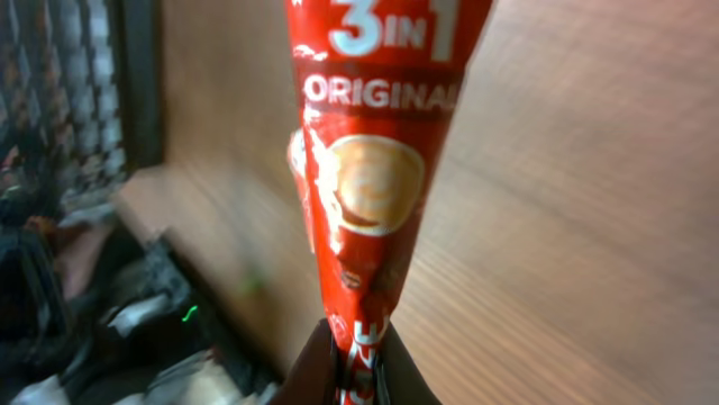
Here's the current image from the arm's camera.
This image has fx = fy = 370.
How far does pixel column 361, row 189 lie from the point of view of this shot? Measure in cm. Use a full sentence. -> Pixel column 361, row 189 has a depth from the camera of 6.1 cm.
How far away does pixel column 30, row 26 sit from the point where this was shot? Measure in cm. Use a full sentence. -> Pixel column 30, row 26 appears at a camera distance of 29.9 cm.
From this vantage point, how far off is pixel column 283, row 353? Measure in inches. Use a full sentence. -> Seen from the camera, pixel column 283, row 353 lies at a depth of 14.5 in.
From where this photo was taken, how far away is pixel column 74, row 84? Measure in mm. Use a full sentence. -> Measured from the camera, pixel column 74, row 84 is 337 mm away.
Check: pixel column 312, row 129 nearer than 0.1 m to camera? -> Yes.
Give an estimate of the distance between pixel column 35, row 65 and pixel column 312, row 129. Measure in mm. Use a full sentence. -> The straight-line distance between pixel column 35, row 65 and pixel column 312, row 129 is 380 mm.
